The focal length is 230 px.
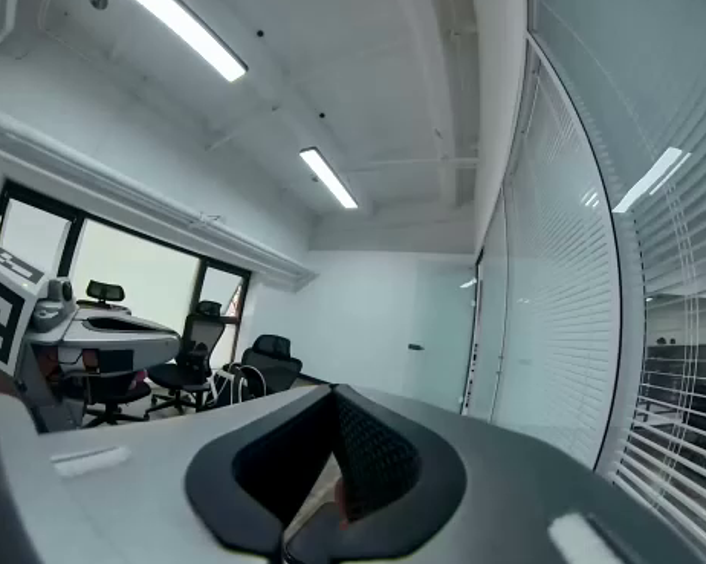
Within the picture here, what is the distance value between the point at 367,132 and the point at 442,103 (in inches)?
34.30

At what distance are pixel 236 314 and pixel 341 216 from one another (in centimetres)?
242.6

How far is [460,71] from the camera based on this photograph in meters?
1.374

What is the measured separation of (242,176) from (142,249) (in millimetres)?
1500

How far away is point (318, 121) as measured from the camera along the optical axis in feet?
6.913

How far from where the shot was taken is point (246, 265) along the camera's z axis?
2956mm

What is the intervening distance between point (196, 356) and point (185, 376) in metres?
0.182

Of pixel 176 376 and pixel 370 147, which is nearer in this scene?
pixel 176 376

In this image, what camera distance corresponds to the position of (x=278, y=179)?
312.8cm

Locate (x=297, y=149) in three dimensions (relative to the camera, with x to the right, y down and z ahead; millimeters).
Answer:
(-668, -1612, 2499)

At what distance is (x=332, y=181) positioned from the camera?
2.305 meters

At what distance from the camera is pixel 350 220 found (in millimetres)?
3939

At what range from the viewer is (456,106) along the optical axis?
5.681 feet

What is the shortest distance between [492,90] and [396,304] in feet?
8.901

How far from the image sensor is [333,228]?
403.7 centimetres

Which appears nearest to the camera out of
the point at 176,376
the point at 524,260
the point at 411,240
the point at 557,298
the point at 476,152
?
the point at 557,298

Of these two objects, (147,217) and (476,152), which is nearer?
(147,217)

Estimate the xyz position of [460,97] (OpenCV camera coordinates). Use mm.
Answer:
(988, -1650, 1626)

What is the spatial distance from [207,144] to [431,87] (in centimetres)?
240.4

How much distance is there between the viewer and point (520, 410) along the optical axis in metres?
0.776

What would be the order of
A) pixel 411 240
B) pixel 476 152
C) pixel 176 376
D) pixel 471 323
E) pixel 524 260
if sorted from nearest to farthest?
pixel 524 260 < pixel 176 376 < pixel 476 152 < pixel 471 323 < pixel 411 240

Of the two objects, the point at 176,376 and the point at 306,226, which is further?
the point at 306,226

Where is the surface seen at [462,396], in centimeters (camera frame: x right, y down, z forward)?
(142.3, 149.2, 269.3)
